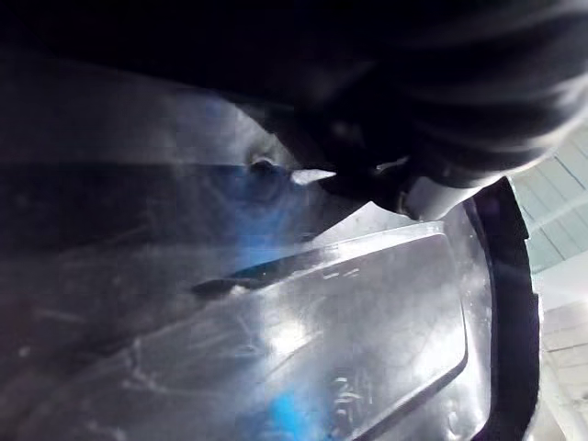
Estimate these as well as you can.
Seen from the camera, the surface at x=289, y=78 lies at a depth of 8.1 centimeters.
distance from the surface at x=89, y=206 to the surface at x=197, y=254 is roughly 2.5 centimeters
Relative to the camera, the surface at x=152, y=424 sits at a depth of 6.3 centimeters.
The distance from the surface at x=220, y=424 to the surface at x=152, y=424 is 1.6 centimeters.
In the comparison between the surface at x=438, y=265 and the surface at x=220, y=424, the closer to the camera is the surface at x=220, y=424.
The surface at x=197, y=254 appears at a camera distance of 7.3 centimeters.
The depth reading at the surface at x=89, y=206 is 6.2 centimeters.
